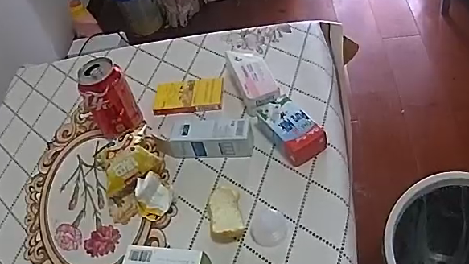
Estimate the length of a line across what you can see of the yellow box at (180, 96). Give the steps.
Actual size ≈ 10.0 cm
Edge pixels: (153, 99), (222, 92)
Size in the image = √((222 - 153)² + (99 - 92)²) = 69 px
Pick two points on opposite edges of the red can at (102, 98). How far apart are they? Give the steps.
Actual size ≈ 6.6 cm
Edge pixels: (84, 107), (129, 86)
Size in the image = √((129 - 84)² + (107 - 86)²) = 50 px
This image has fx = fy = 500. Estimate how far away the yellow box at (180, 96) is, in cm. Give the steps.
Depth = focal length × actual size / size in the image = 500 × 10.0 / 69 = 72.5 cm
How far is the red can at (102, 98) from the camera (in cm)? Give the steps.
Depth = focal length × actual size / size in the image = 500 × 6.6 / 50 = 66.0 cm
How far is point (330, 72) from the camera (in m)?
0.667
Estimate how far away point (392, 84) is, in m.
1.161
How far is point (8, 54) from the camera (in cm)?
121.8
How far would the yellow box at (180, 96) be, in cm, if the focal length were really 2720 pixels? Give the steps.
Depth = focal length × actual size / size in the image = 2720 × 10.0 / 69 = 394.2 cm
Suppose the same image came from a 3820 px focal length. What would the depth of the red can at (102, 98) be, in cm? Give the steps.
Depth = focal length × actual size / size in the image = 3820 × 6.6 / 50 = 504.2 cm
